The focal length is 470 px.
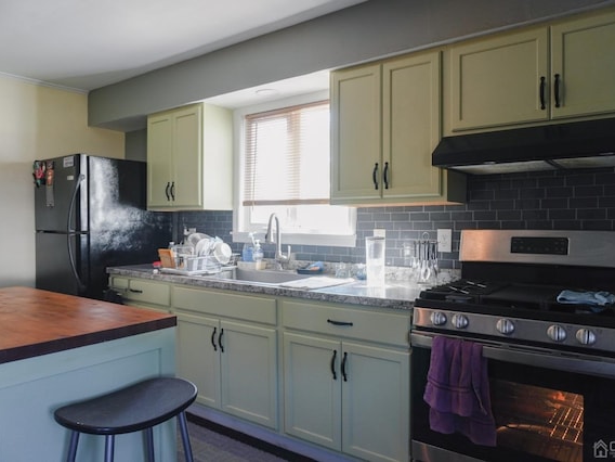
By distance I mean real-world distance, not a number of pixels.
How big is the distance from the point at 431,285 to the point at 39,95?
3.39m

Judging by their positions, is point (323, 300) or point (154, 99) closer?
point (323, 300)

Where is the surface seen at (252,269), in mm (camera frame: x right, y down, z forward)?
(-375, 264, 3246)

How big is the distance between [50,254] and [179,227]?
98 centimetres

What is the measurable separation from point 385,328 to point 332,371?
0.36 m

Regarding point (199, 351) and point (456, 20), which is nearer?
point (456, 20)

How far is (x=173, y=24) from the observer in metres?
2.69

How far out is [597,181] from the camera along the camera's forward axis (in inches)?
84.3

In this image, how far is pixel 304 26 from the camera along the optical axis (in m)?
2.65

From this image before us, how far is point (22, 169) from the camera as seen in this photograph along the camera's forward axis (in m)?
3.72

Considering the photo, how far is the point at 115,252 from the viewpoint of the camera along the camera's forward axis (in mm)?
3524

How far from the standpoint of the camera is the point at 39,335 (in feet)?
4.89

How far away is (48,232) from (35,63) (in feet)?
4.01

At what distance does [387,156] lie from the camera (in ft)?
7.93

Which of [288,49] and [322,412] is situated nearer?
[322,412]

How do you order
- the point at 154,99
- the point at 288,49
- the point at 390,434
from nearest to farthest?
the point at 390,434
the point at 288,49
the point at 154,99

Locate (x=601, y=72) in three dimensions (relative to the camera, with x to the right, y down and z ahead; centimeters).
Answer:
(115, -62, 185)

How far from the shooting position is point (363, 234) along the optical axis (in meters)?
2.89

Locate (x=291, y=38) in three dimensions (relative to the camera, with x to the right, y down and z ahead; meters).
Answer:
(-0.09, -1.10, 2.72)

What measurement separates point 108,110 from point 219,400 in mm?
2558

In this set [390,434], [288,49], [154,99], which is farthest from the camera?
[154,99]

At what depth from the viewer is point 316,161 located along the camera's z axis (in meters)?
3.13

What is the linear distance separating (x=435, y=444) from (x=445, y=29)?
181cm
